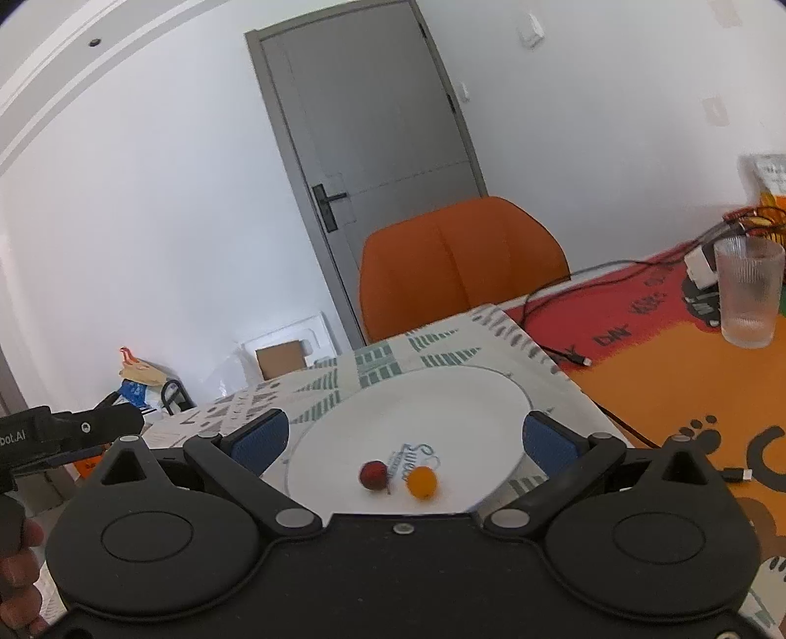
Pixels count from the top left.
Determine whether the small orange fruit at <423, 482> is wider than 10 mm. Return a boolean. true
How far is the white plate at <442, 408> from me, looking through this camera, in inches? 12.6 in
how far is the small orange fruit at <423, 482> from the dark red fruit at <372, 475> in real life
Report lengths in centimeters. 4.3 cm
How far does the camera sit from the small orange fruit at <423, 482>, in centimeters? 23.2 cm
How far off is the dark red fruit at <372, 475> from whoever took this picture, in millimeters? 255 mm
